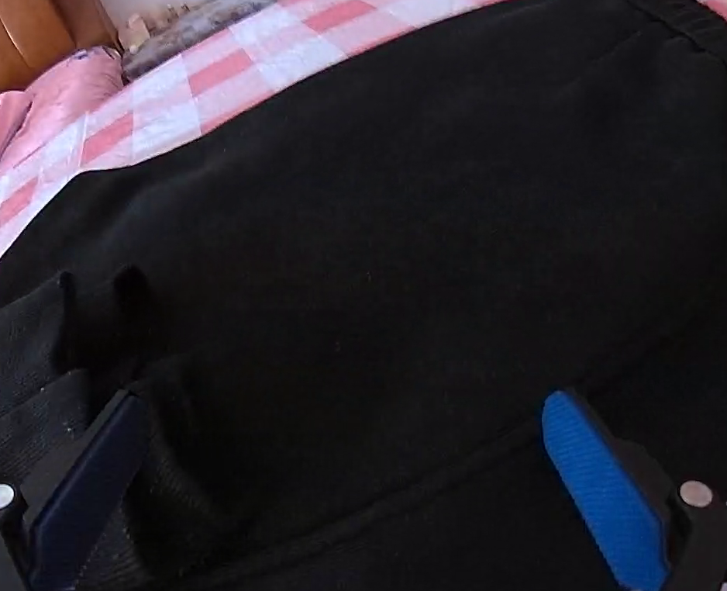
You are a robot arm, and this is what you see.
### Between the spot at pixel [628, 410] and the spot at pixel [601, 240], which is at greater depth?
The spot at pixel [601, 240] sits farther back.

### Compute the norm of the vector from the spot at pixel [628, 410] to the spot at pixel [723, 466]. A rough figure will do.
Approximately 0.03 m.

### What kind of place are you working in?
I'm working over what looks like a bed, with a dark garment spread out on it.

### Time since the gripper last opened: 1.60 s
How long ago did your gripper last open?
1.60 s ago

### In this picture, how far from the camera is the point at [54, 372]? A rough figure will do.
It's 0.12 m away.

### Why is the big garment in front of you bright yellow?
It isn't yellow; the garment in front of me is black.

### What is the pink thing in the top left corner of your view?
A shiny pink pillow or cushion

